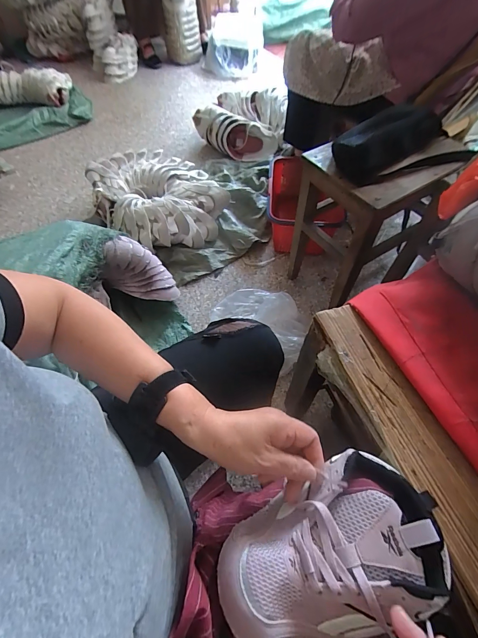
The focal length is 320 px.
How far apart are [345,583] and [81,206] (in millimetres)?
1410

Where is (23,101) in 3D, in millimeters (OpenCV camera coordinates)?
(-1095, -1103, 1615)

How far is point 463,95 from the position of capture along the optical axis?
2.737ft

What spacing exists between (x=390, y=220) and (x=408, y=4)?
57.8 centimetres

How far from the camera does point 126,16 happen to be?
186.5cm

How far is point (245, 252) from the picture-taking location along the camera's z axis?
1.110 m

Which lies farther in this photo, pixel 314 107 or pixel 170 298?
pixel 314 107

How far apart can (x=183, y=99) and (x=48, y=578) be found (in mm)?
2021

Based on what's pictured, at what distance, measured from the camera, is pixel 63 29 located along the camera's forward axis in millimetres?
1809

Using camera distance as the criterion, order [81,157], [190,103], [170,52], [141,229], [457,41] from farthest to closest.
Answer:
1. [170,52]
2. [190,103]
3. [81,157]
4. [141,229]
5. [457,41]

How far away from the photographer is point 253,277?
1072 millimetres

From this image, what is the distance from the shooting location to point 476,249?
15.45 inches

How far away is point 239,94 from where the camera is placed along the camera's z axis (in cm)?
137.3

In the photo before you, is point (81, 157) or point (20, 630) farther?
point (81, 157)

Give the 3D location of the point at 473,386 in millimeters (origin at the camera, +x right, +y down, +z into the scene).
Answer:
(275, 79, 372)

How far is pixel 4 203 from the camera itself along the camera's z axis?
1274 millimetres

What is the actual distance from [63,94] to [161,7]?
68.3cm

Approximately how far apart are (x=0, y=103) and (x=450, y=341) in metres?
2.249

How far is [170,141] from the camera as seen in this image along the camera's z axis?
1.496m

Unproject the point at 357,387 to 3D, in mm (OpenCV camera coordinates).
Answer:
(146, 84, 390)

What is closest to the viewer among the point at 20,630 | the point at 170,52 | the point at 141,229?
the point at 20,630

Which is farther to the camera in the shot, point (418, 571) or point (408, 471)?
point (408, 471)

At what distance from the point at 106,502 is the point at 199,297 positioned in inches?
33.27
